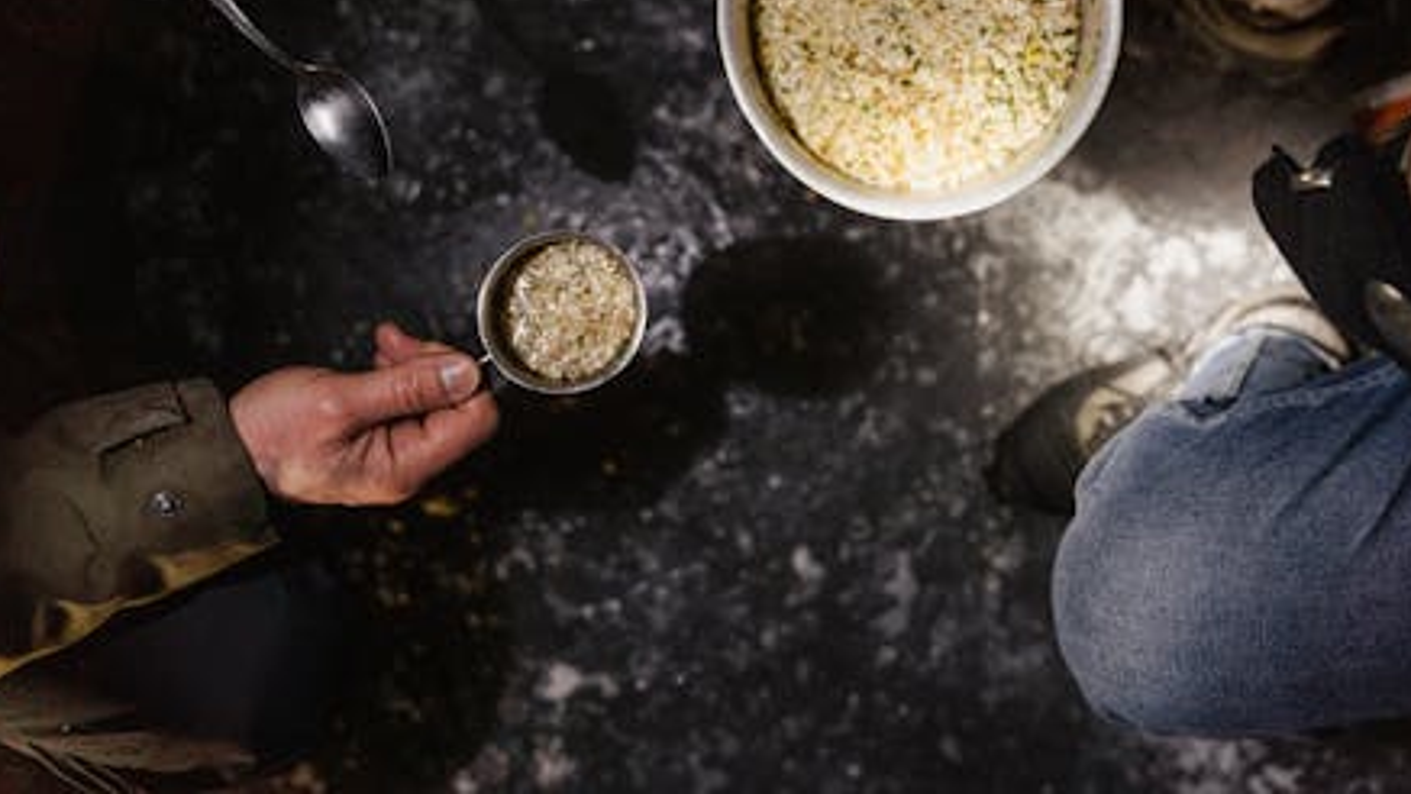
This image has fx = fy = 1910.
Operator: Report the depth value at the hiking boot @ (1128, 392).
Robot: 40.6 inches
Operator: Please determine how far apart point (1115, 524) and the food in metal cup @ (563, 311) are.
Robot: 11.6 inches
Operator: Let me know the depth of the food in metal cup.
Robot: 38.0 inches
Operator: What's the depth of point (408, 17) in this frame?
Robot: 42.0 inches
